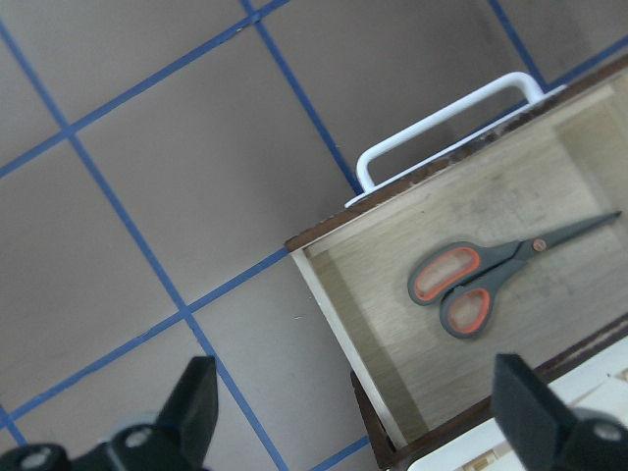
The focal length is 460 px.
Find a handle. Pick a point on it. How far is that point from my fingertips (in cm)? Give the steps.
Where the fingertips would meet: at (354, 346), depth ≈ 15.9 cm
Handle: at (452, 265), depth ≈ 40.1 cm
Forward = object depth - fingertip depth = 40.1 - 15.9 = 24.2 cm
Right of the fingertips ≈ 10.3 cm
Down from the fingertips ≈ -1.2 cm
Total distance = sqrt(forward^2 + right^2 + down^2) = sqrt(24.2^2 + 10.3^2 + (-1.2)^2) = 26.3 cm
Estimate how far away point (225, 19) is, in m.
0.505
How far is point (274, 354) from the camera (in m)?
0.530
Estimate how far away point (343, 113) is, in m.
0.517
